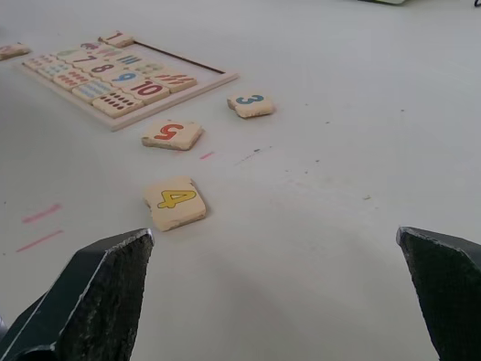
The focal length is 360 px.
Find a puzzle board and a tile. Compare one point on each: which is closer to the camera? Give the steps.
Puzzle board: at (140, 61), depth ≈ 33.9 cm
Tile: at (176, 205), depth ≈ 18.1 cm
Compare the depths: 18.1 < 33.9
Closer: tile
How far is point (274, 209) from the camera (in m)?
0.182
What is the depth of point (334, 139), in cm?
22.9
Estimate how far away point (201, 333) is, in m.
0.133
